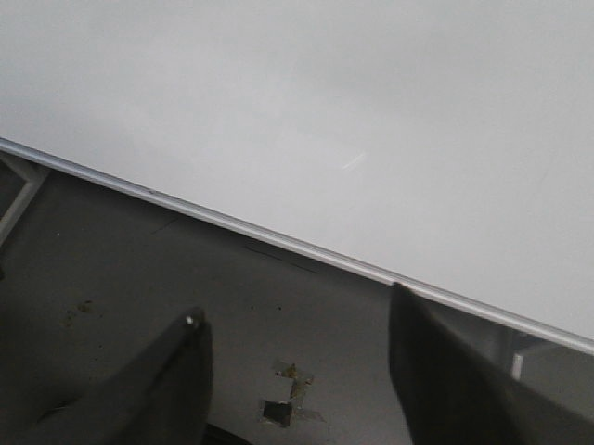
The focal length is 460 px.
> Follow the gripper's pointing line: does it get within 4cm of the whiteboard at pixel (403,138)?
No
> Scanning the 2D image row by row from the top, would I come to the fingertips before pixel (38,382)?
Yes
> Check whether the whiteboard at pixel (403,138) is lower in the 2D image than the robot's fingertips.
No
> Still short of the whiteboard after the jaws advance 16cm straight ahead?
Yes
